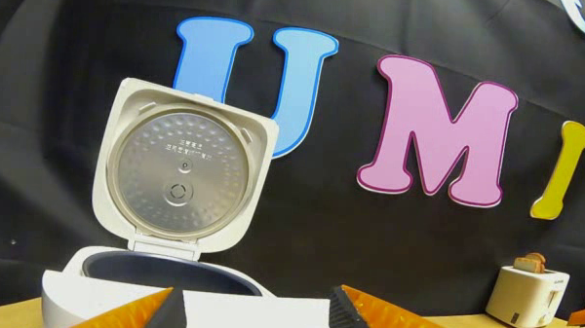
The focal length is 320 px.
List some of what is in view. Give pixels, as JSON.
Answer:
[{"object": "white toaster", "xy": [526, 296]}]

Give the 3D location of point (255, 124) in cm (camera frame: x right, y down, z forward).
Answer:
(-5.3, -6.6, 44.5)

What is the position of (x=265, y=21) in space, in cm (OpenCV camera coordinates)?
(-4.9, -32.6, 56.8)

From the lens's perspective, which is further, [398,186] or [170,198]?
[398,186]

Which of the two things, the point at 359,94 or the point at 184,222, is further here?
the point at 359,94

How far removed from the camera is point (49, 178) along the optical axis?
22.17 inches

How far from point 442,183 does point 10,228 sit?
3.134 ft

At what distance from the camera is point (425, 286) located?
620 millimetres

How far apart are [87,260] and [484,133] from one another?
716 millimetres

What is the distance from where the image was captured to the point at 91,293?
0.14m

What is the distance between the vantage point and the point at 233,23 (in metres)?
0.56

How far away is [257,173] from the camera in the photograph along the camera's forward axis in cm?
46.2

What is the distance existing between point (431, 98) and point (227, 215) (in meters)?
0.45

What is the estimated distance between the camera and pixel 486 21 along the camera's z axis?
57.5 centimetres

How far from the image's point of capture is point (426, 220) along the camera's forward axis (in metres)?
0.60

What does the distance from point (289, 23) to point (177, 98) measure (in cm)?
32.2

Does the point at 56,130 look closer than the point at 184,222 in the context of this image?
No

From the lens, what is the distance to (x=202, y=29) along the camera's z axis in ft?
1.83
